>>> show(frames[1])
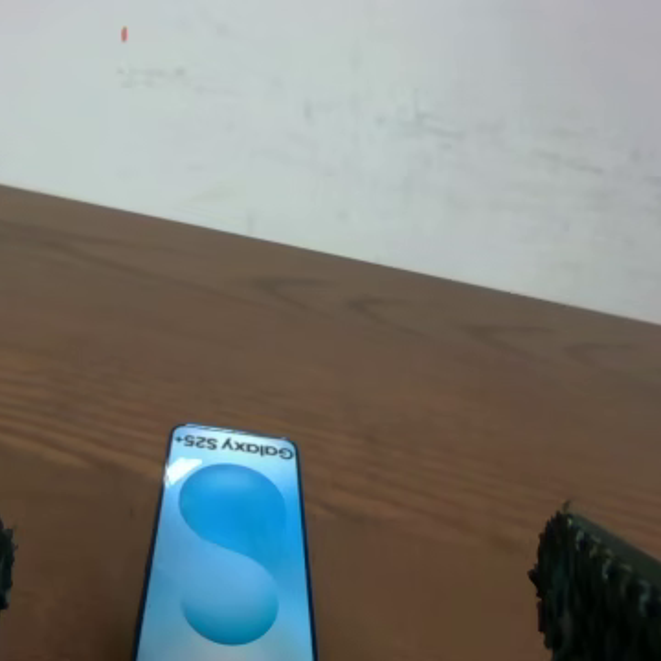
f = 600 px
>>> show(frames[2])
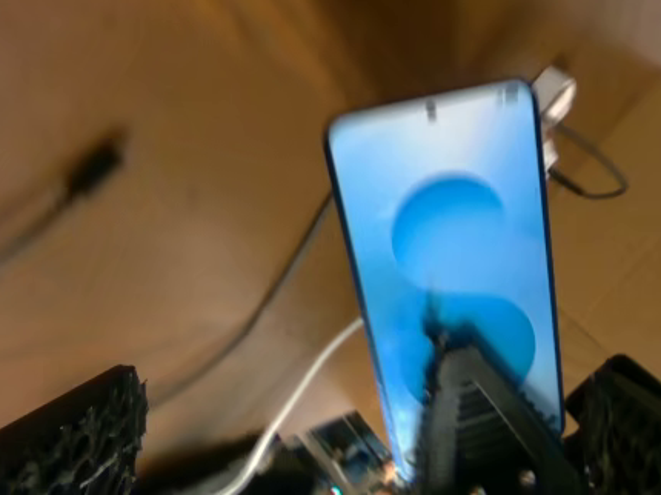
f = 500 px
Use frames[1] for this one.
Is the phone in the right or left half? left
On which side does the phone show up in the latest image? right
